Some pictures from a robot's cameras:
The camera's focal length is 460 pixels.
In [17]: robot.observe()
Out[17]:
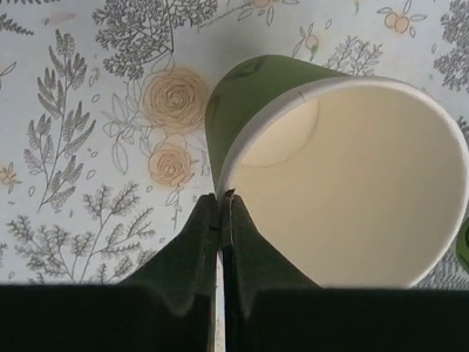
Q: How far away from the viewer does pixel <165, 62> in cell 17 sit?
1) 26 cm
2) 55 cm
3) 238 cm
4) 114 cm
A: 1)
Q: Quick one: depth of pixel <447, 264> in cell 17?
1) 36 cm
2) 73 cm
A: 1)
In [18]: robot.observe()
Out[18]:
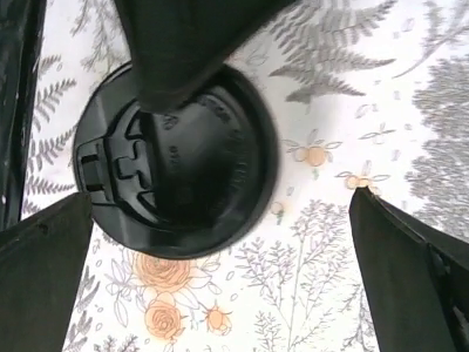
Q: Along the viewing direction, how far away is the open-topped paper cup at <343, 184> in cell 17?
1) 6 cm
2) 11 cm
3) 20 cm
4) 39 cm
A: 3)
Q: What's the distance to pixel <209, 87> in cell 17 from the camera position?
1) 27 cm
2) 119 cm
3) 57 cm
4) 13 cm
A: 1)
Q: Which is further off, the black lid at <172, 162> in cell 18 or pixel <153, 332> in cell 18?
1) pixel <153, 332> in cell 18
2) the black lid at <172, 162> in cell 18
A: 1)
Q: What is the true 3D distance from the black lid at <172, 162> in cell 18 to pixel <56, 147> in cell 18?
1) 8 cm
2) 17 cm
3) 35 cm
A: 2)
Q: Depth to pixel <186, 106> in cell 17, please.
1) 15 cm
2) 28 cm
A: 2)
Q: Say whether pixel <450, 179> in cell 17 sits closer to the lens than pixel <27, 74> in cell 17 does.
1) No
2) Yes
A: 2)
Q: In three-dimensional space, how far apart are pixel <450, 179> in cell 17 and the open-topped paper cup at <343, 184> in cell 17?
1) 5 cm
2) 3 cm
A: 1)
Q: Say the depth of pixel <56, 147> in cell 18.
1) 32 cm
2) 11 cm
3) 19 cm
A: 1)
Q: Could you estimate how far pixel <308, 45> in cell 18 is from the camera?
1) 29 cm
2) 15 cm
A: 1)
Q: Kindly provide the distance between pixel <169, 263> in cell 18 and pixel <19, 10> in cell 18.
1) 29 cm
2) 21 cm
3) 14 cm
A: 2)
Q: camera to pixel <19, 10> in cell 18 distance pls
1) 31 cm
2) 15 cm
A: 1)
